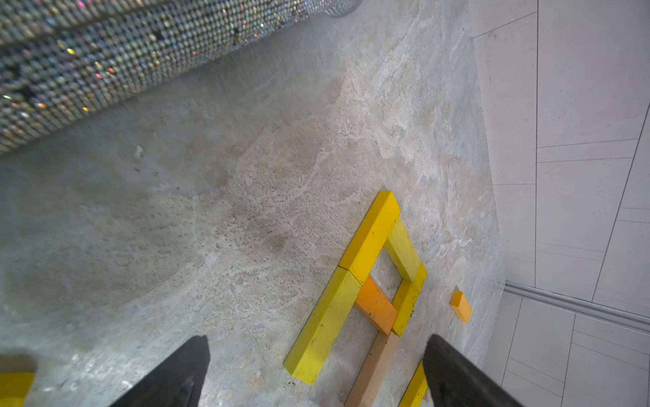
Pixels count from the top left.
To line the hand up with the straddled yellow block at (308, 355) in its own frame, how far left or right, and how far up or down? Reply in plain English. Move 0.006 m to the left and 0.083 m down.
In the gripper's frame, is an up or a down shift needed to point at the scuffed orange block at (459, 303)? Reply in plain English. To aim directly at the scuffed orange block at (459, 303), the end effector must shift, in its own frame, down.
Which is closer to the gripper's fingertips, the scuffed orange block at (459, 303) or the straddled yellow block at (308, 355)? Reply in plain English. That's the straddled yellow block.
